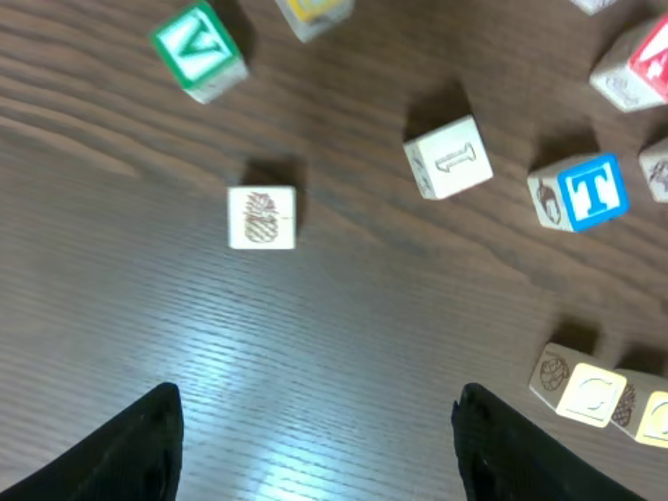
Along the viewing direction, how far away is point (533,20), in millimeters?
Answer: It's about 239 mm away.
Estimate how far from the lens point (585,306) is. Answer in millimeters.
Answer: 264 mm from the camera.
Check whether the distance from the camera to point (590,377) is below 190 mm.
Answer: No.
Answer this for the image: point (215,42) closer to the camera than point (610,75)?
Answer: Yes.
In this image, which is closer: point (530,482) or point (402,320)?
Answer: It looks like point (530,482) is nearer.
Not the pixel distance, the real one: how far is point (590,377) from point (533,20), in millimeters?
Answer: About 189 mm, straight-line.
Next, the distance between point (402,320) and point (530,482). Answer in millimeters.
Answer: I get 193 mm.
